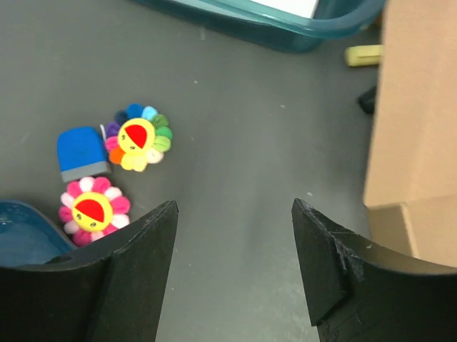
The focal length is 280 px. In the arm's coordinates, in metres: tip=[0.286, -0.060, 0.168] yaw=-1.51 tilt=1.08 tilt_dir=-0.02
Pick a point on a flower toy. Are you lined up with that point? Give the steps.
Flower toy: pixel (93, 213)
Where the gripper would land, going straight down: (216, 219)
Offset right in the picture ≈ -0.121 m
Offset up in the picture ≈ 0.004 m
Picture right, in the arm's axes = (cos(yaw), sin(yaw)) = (cos(-1.51), sin(-1.51)) = (0.061, -0.998)
Picture up, in the arm's axes = (-sin(yaw), cos(yaw)) = (0.998, 0.061)
Move = offset right × picture right + offset up × picture up = -0.121 × (0.061, -0.998) + 0.004 × (0.998, 0.061) = (-0.003, 0.121) m
Target = tip + move = (0.286, -0.060) + (-0.003, 0.121) = (0.283, 0.061) m
Distance to move = √((-0.003)² + 0.121²) = 0.121 m
Lined up (within 0.02 m)? 0.121 ≥ 0.02, so no
